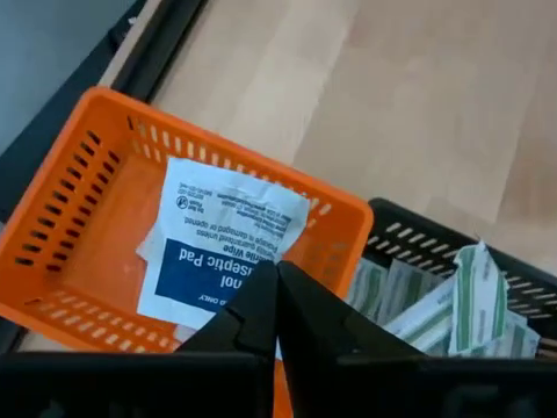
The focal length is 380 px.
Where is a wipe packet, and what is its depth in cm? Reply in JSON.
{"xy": [231, 221], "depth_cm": 12.5}
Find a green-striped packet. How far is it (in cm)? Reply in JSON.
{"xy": [478, 295], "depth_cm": 18.8}
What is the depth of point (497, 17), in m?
0.277
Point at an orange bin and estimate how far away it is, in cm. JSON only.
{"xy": [58, 279], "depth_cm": 20.7}
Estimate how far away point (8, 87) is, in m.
1.019
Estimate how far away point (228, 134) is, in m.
0.239
